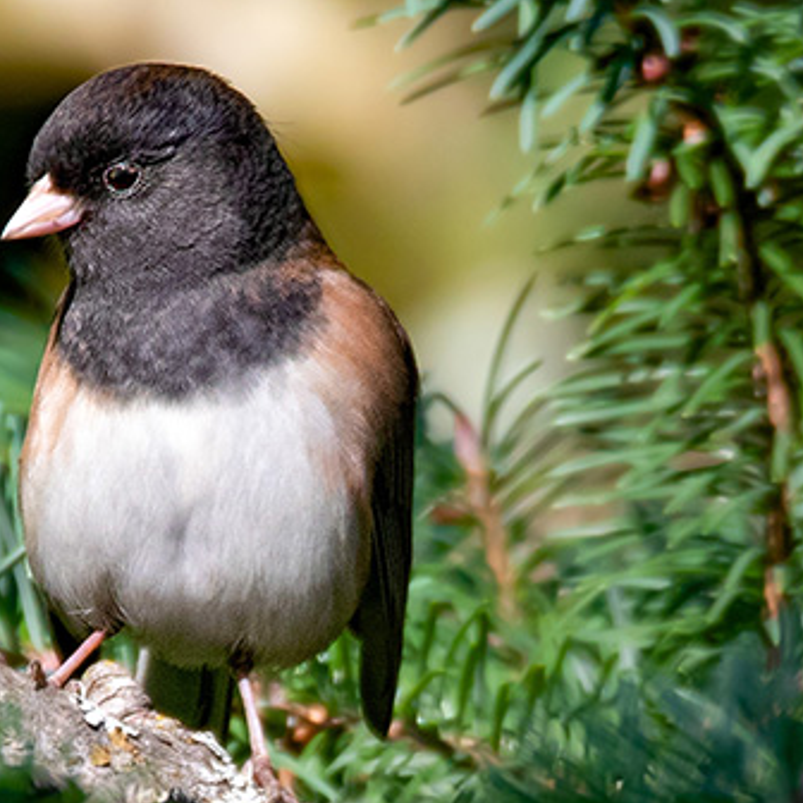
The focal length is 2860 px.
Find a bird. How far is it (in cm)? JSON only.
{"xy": [211, 400], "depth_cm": 40.5}
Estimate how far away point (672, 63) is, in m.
0.371
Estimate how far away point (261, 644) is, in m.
0.413
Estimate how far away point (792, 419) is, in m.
0.380
